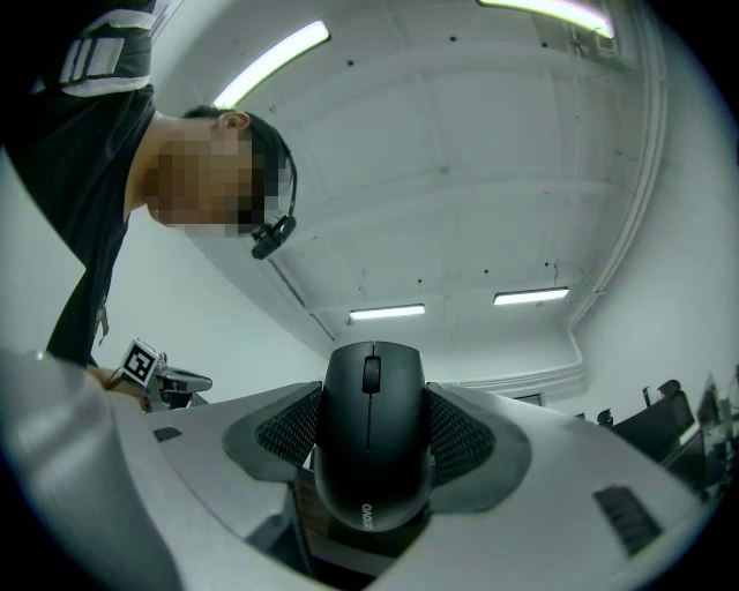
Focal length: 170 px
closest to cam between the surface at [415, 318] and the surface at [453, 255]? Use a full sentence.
Of the surface at [415, 318] and the surface at [453, 255], the one in front from the camera's view is the surface at [453, 255].

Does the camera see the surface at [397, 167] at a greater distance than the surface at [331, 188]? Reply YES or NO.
NO.

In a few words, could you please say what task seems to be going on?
Gripping a computer mouse.

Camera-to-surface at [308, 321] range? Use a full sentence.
The z-distance from the camera to the surface at [308, 321] is 3.69 m.

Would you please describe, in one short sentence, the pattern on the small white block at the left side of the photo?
It has a black and white square marker pattern on it.

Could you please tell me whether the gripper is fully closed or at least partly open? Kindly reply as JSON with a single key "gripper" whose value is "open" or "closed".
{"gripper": "open"}

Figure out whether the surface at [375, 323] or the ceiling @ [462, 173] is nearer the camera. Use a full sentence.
Comparing the ceiling @ [462, 173] with the surface at [375, 323], the nearer to the camera is the ceiling @ [462, 173].

